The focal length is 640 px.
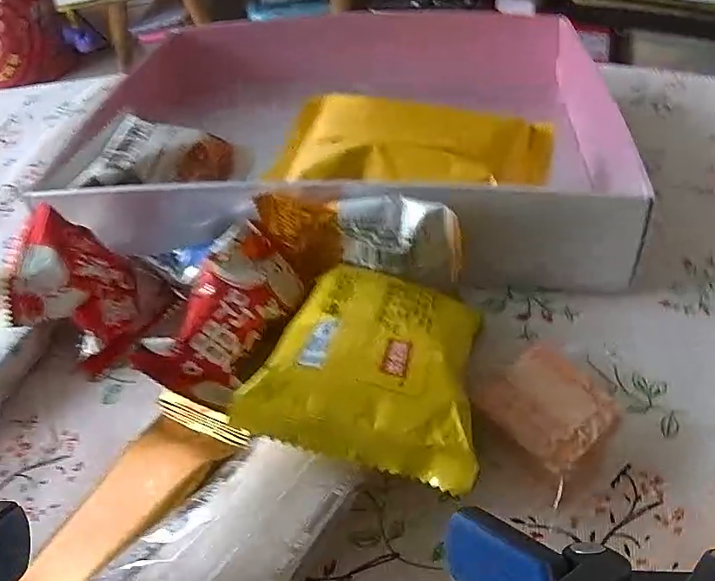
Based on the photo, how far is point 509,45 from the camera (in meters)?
0.37

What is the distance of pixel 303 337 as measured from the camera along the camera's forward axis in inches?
7.24

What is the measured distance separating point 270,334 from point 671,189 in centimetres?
22.3

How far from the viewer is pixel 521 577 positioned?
9.9 cm

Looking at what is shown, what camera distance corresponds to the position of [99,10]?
1198mm

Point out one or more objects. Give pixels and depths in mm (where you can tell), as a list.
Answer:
- clear-wrapped white bar [232,557]
- yellow packet [371,366]: 174 mm

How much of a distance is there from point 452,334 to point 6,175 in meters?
0.32

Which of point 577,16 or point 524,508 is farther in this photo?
point 577,16

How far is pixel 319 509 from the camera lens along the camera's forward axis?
0.530ft

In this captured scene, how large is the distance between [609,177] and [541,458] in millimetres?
153

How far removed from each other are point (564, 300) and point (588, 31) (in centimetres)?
97.6

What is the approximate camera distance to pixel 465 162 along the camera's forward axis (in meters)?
0.25

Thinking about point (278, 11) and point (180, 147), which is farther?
point (278, 11)

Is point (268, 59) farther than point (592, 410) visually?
Yes

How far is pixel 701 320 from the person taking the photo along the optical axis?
0.24 m

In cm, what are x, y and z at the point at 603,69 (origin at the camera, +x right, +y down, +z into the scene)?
(17.4, -15.3, 40.8)

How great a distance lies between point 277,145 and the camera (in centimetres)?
34.8

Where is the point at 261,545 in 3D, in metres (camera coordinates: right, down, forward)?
(-0.023, 0.064, 0.153)
